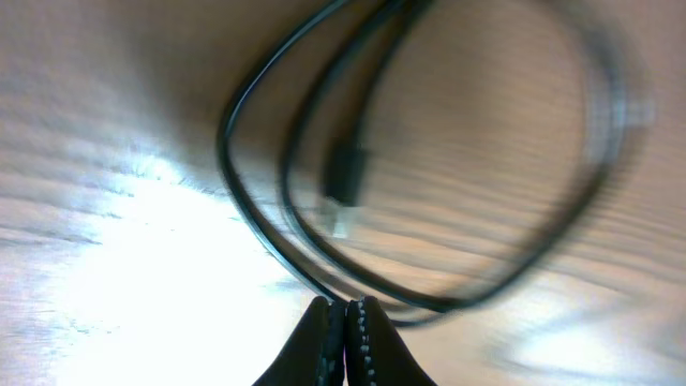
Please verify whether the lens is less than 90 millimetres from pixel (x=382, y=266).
no
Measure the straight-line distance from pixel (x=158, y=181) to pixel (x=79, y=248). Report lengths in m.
Around 0.034 metres, point to point.
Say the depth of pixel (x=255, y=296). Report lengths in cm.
I'd say 13.3 centimetres.
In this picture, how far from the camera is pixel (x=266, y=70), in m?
Maybe 0.104 metres.
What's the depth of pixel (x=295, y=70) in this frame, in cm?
Looks like 10.6 centimetres.
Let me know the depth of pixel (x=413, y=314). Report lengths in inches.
Maybe 6.2 inches.
